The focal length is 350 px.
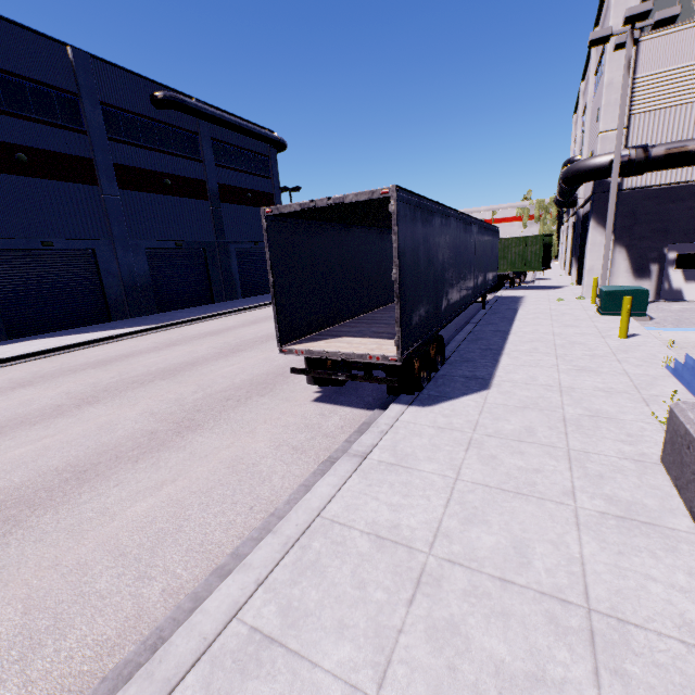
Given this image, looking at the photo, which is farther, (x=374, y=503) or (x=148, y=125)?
(x=148, y=125)

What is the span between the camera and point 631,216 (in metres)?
15.9

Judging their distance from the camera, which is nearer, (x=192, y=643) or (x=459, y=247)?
(x=192, y=643)

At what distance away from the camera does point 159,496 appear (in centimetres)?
483

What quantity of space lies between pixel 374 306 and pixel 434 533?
845 cm

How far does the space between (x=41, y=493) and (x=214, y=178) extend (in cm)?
2778

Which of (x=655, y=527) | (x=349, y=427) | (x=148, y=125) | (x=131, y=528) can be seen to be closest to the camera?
(x=655, y=527)

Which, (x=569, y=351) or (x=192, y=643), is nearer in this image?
(x=192, y=643)

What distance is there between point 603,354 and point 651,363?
0.97 metres

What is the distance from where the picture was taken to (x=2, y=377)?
11547 millimetres

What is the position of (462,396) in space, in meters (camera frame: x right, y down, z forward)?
(2.23, 0.96, 6.77)

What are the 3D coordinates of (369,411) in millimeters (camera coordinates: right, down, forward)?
(452, 1291, 7062)

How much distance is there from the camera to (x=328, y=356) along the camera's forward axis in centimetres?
669

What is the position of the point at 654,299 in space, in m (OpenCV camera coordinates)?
(14.36, -2.26, 16.27)

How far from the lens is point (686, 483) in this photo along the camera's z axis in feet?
11.9

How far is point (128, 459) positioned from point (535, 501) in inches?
241

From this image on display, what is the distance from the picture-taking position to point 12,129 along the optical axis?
1709 centimetres

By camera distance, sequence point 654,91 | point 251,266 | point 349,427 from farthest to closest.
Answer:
point 251,266, point 654,91, point 349,427

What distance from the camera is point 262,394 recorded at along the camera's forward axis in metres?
8.36

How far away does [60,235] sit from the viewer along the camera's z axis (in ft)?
62.4

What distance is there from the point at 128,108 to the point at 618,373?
94.2 ft

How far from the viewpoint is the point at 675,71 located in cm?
1417

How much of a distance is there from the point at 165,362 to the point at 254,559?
10.3 meters
